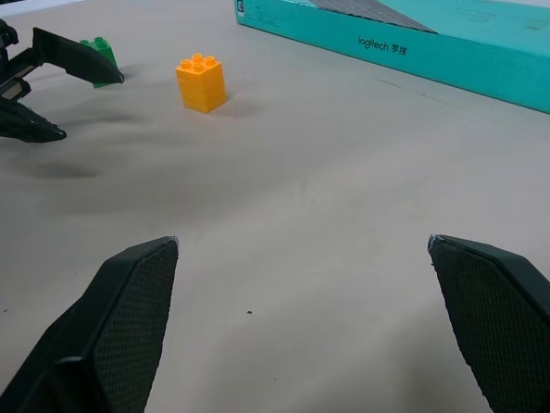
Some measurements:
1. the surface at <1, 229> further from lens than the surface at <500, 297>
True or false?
True
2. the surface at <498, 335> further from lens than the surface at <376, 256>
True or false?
False
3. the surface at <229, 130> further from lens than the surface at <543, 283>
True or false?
True
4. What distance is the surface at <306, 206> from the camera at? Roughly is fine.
23 cm
